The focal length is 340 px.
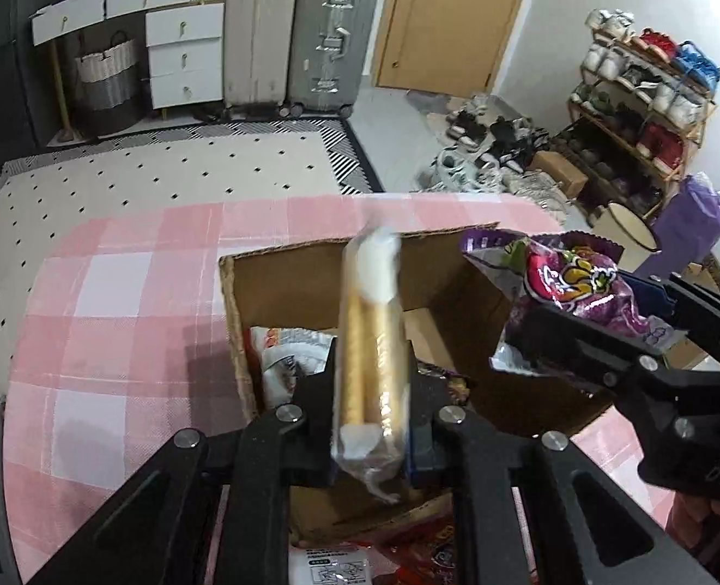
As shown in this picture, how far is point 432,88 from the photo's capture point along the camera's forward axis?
2350 mm

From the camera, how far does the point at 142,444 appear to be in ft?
0.72

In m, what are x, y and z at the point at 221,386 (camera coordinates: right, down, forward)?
(-0.122, 0.084, 0.271)

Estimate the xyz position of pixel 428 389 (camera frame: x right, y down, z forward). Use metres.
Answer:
(0.020, 0.029, 0.097)

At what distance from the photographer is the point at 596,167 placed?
154.2cm

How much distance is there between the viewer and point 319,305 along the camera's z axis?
9.76 inches

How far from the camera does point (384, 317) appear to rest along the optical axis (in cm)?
9.5

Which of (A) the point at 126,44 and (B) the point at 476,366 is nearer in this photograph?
(B) the point at 476,366

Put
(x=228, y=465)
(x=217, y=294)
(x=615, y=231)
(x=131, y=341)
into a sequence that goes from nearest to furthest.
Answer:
1. (x=228, y=465)
2. (x=131, y=341)
3. (x=217, y=294)
4. (x=615, y=231)

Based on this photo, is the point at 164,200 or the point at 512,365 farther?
the point at 164,200

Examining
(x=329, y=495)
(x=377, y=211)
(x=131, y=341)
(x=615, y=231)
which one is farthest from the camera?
(x=615, y=231)

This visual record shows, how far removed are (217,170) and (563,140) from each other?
208.4 centimetres

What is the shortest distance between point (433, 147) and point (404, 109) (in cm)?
54.8

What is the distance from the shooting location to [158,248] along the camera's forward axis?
348 millimetres

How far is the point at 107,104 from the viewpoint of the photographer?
4.182ft

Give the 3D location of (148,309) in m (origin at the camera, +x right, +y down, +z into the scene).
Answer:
(-0.219, 0.022, 0.299)

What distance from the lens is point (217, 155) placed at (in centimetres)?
142.1

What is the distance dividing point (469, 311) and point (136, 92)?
2.11 m

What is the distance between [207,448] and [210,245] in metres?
0.34

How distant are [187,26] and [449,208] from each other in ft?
5.33

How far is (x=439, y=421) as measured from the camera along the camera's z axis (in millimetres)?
80

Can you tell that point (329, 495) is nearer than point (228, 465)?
No
